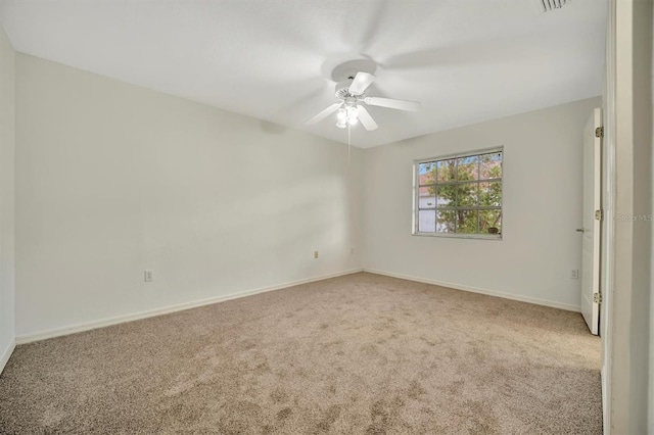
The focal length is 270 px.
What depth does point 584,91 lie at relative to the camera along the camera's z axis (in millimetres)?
2861

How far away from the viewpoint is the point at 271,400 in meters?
1.54

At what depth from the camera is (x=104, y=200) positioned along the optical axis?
2.62 metres

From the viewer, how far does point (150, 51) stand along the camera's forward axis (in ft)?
7.26

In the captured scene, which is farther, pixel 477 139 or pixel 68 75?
pixel 477 139

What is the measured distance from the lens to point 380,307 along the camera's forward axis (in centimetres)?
313

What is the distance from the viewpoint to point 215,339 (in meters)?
2.32

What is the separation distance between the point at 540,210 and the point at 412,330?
7.49ft

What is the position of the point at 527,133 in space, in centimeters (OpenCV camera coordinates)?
(250, -105, 342)

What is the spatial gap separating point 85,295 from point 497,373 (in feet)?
11.2

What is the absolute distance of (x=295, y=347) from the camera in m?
2.17

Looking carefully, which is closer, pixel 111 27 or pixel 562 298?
pixel 111 27

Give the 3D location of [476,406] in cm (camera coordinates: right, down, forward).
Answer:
(82, 103, 150)

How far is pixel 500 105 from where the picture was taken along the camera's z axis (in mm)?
3238

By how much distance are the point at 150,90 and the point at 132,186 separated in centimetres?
103

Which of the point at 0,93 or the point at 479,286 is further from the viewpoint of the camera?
the point at 479,286

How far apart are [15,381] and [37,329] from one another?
2.46ft

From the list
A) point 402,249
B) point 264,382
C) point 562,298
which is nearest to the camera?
point 264,382

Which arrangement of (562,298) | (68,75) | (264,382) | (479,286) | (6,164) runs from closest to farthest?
(264,382) < (6,164) < (68,75) < (562,298) < (479,286)

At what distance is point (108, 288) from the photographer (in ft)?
8.61

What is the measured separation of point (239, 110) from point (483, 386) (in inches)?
142

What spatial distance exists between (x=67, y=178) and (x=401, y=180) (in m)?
4.24

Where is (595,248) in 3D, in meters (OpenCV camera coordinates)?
(2.28, 0.27, 2.34)
